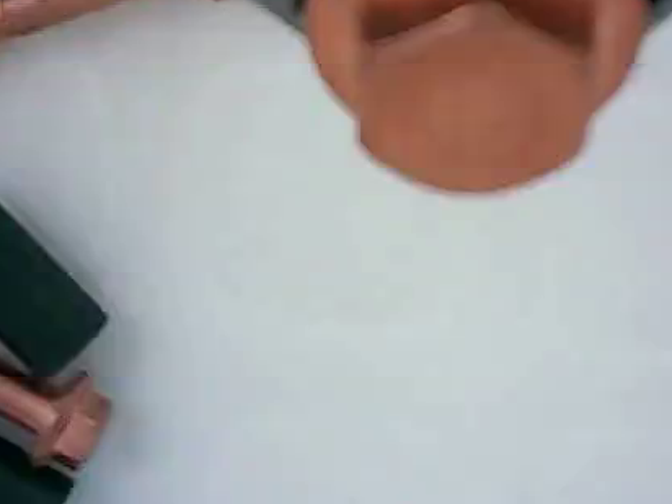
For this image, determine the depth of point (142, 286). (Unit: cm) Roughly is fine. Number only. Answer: 24
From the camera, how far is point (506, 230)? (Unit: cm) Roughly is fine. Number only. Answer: 27
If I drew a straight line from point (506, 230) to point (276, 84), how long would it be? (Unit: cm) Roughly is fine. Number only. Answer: 9
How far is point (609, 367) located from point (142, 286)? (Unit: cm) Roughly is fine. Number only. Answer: 16
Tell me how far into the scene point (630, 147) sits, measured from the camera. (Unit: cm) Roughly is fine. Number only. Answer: 28
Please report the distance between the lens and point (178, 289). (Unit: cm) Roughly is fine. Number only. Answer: 25
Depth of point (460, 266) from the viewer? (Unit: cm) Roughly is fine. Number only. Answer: 26
